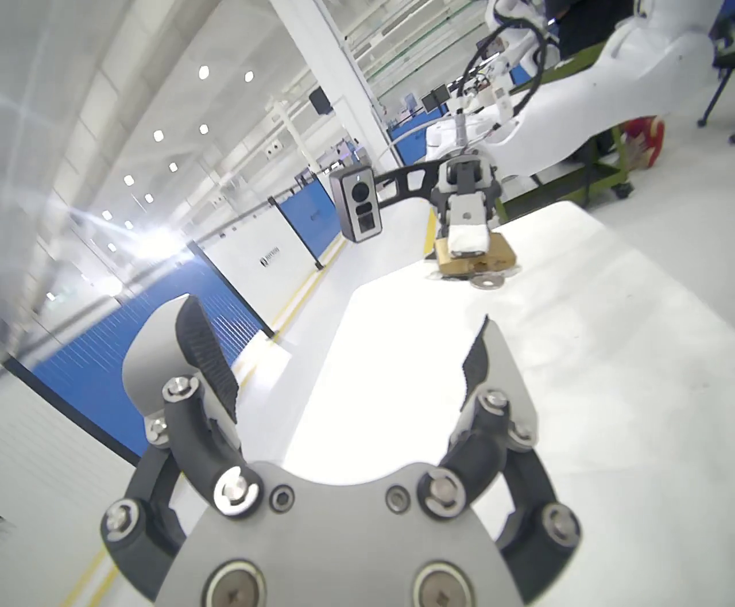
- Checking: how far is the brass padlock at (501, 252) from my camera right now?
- 16.5 cm
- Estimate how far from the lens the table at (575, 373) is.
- 30.9 cm
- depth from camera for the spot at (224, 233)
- 270.0 cm
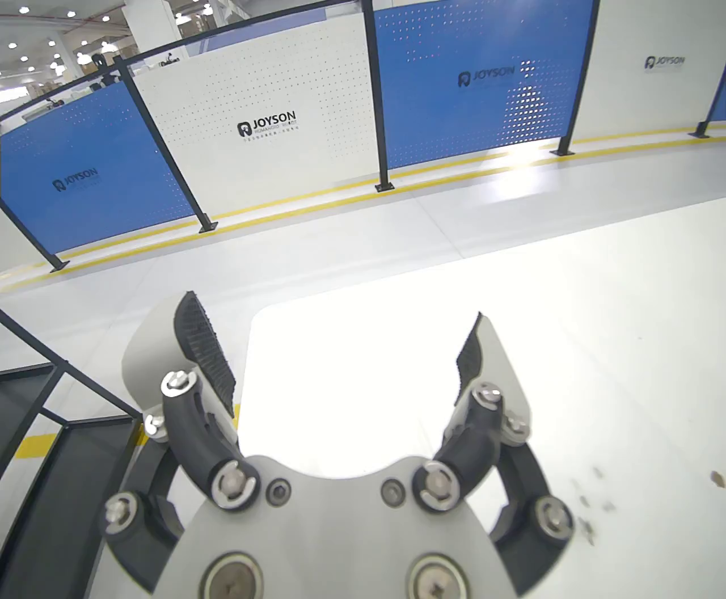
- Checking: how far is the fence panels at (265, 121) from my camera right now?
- 169.0 cm
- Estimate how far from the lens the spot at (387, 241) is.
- 163.1 cm
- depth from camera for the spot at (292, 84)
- 157.5 cm
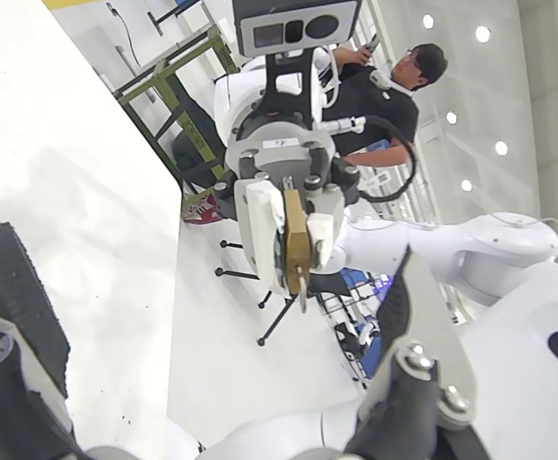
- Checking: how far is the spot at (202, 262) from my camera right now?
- 245.9 cm
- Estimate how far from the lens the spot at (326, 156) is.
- 22.4 cm
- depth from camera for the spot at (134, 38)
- 317.1 cm
